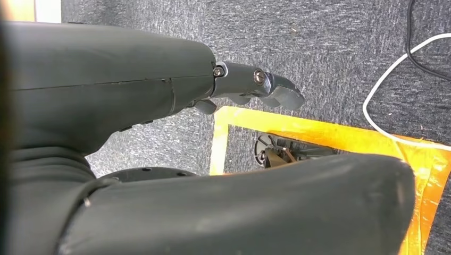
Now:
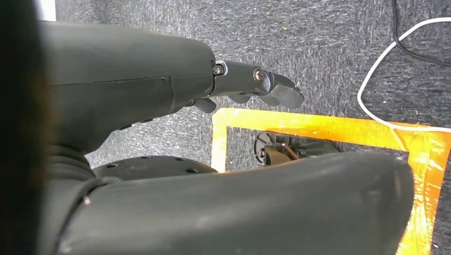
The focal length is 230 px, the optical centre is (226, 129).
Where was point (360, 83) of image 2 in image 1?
[367, 93]
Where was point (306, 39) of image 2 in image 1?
[315, 43]
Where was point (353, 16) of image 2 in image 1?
[366, 23]
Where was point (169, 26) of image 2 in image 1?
[176, 18]
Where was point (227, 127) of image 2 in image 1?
[229, 125]
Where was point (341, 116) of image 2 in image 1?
[345, 125]
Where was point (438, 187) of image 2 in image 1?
[436, 203]
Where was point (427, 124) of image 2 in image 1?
[431, 140]
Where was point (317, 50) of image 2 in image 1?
[326, 55]
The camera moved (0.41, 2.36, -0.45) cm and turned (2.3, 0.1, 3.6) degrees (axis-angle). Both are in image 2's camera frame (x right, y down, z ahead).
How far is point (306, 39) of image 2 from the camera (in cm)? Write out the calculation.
Same point in image 1: (315, 43)
Lens distortion: small
With the camera's turn undone = (315, 43) rotated by (-2.3, -0.1, -3.6) degrees = (308, 48)
Parallax in y = 48 − 39 = 9 px, too small to triangulate
Depth by eye ≈ 56.4 cm
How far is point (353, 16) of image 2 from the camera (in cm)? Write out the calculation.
Same point in image 1: (366, 23)
Lens distortion: small
With the camera's turn undone = (366, 23) rotated by (-2.3, -0.1, -3.6) degrees = (356, 26)
Parallax in y = 26 − 16 = 10 px
Pixels from centre = 26 − 129 = -103 px
Depth = (focal length × move down − pixels from centre × move ahead) ÷ parallax = (230 × 2.36 − (-103) × (-0.45)) ÷ 10 = (542.8 − 46.35) ÷ 10 = 496.45 ÷ 10 = 49.6 cm
